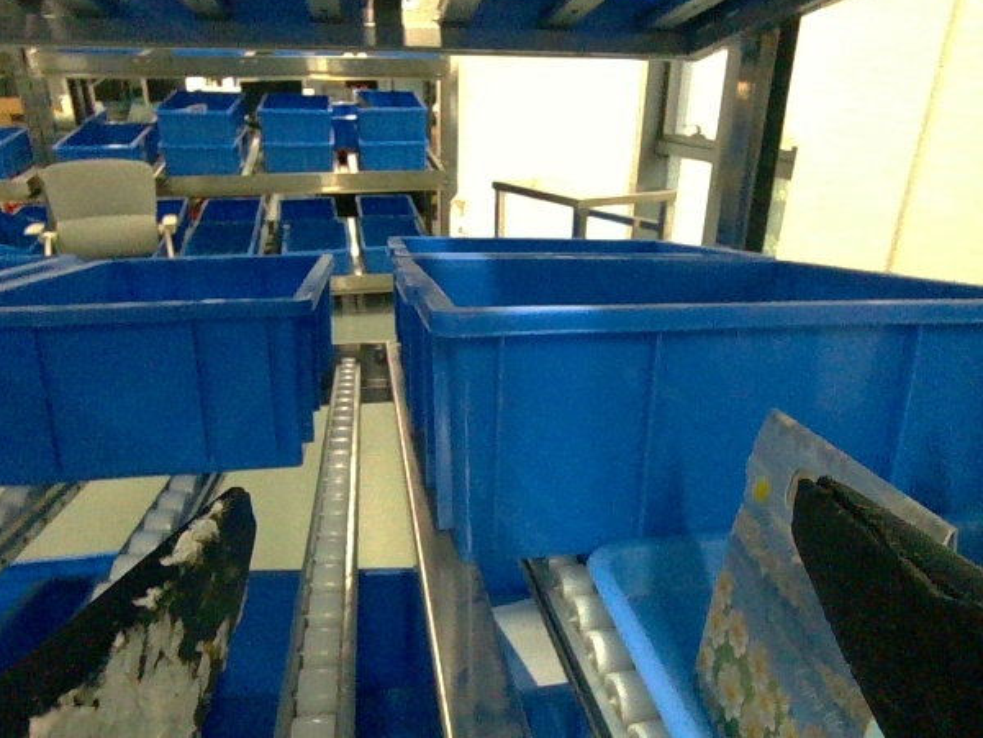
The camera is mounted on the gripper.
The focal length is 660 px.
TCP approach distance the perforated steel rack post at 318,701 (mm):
133
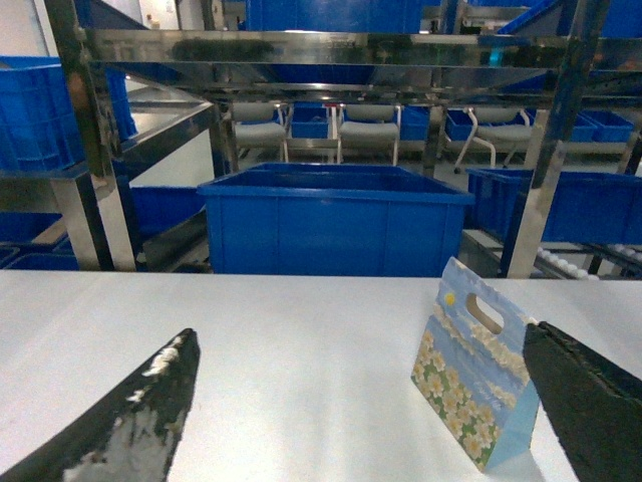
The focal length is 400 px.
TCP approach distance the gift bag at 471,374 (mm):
175
